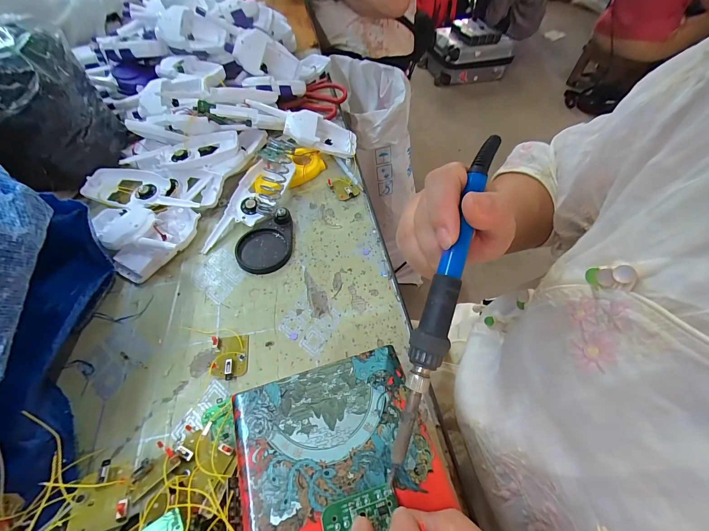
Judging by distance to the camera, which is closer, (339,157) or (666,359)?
(666,359)

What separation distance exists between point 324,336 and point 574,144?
0.303 meters

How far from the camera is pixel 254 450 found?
7.43 inches

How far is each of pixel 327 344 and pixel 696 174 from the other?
0.294 meters

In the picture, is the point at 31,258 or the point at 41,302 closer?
the point at 31,258

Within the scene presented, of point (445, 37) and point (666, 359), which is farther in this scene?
point (445, 37)

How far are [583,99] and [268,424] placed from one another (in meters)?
2.447

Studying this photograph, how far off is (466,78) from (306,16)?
4.843 ft

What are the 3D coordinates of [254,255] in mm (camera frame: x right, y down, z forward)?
(-123, -12, 379)

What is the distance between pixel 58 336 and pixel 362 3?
1.004m

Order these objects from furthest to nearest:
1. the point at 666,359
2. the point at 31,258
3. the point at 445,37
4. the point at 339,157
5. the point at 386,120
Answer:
the point at 445,37
the point at 386,120
the point at 339,157
the point at 31,258
the point at 666,359

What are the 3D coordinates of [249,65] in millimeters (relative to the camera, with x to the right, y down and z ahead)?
(-185, -352, 542)

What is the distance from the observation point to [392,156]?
80.7cm

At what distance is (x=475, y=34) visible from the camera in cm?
189.7

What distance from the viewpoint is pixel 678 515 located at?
144 millimetres

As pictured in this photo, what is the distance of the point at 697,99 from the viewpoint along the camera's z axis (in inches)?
6.94

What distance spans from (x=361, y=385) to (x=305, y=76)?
58.1cm

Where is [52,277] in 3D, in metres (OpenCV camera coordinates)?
(-0.335, 0.014, 0.343)

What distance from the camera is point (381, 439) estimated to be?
19.2 cm

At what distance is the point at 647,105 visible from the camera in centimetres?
20.4

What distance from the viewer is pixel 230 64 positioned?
1.736 ft

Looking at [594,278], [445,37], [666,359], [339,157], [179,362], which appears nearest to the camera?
[666,359]

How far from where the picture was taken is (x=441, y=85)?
1.974 m
